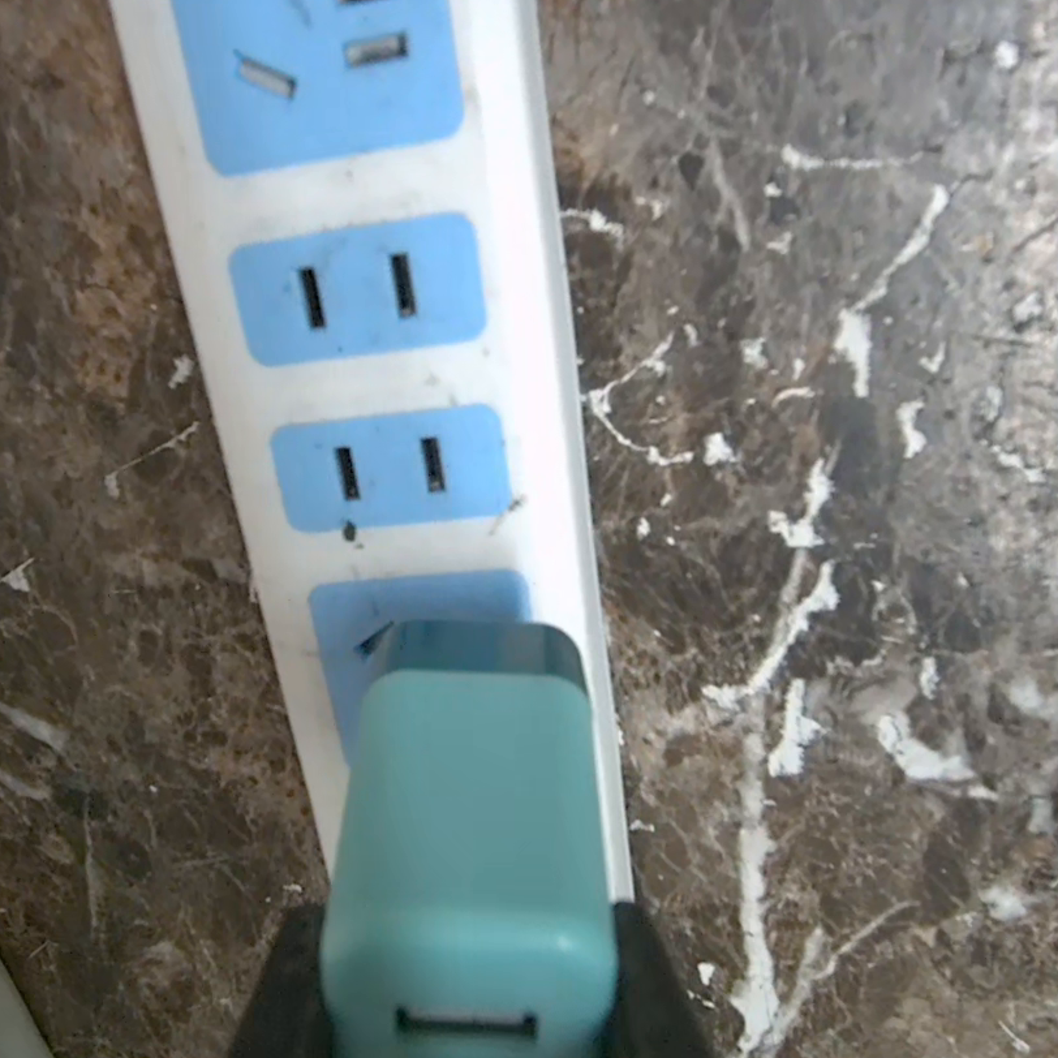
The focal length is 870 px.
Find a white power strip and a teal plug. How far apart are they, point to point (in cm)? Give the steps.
White power strip: pixel (516, 280), depth ~ 11.2 cm
Teal plug: pixel (468, 847), depth ~ 7.9 cm
Gap in the image plane ~ 5.5 cm
Depth gap = 11.2 - 7.9 = 3.3 cm
Straight-line distance = sqrt(gap in the image plane**2 + depth gap**2) = sqrt(5.5**2 + 3.3**2) = 6.4 cm
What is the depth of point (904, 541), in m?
0.15
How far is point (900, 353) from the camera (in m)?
0.14
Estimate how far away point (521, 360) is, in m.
0.12
